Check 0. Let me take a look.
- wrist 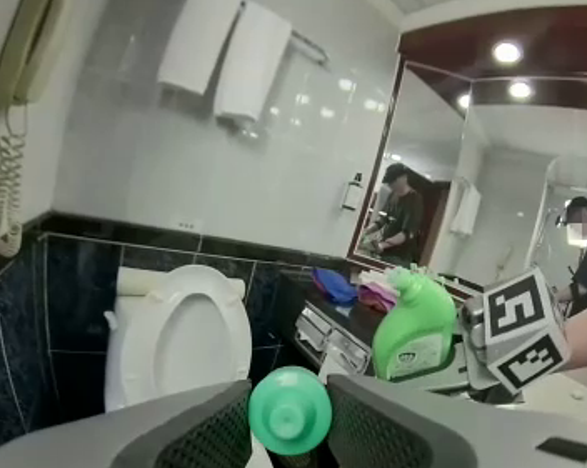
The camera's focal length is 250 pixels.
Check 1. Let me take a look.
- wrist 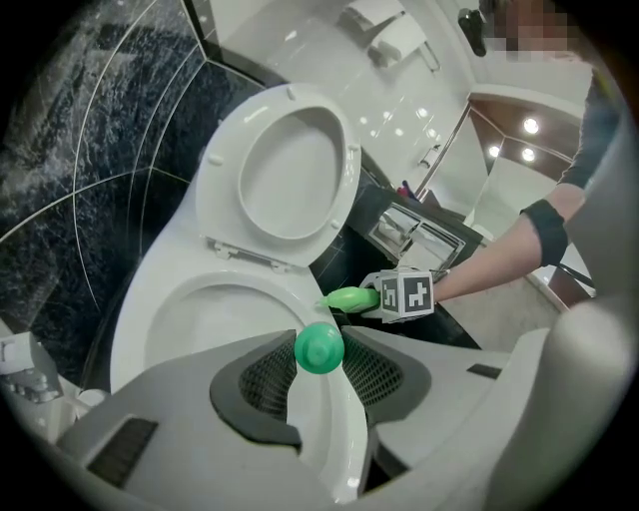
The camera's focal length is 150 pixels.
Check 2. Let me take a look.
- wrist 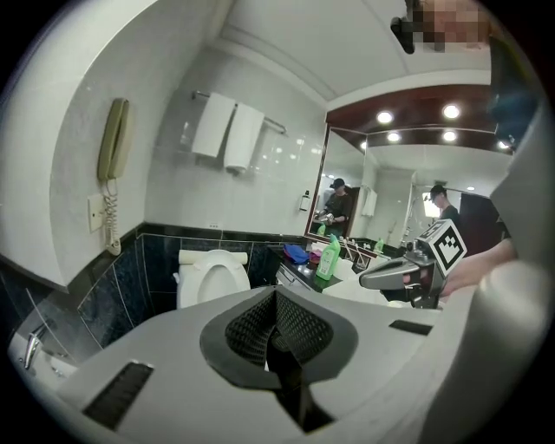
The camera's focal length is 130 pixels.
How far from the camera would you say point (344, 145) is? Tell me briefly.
Depth: 45.7 inches.
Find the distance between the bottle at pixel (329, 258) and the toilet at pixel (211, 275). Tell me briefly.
Around 23.5 inches, point to point.
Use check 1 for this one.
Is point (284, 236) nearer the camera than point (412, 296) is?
No.
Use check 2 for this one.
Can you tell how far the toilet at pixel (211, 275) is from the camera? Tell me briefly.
Roughly 23.1 inches.
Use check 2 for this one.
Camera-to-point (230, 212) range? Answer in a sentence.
Point (230, 212) sits about 30.9 inches away.
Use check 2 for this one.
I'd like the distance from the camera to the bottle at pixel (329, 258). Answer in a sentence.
Its depth is about 24.4 inches.
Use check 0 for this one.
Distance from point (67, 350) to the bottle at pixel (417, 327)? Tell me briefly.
Somewhere around 39.2 inches.
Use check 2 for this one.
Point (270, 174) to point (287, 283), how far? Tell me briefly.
Estimated: 28.1 inches.
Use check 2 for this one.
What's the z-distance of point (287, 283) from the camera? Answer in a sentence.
It's roughly 29.6 inches from the lens.
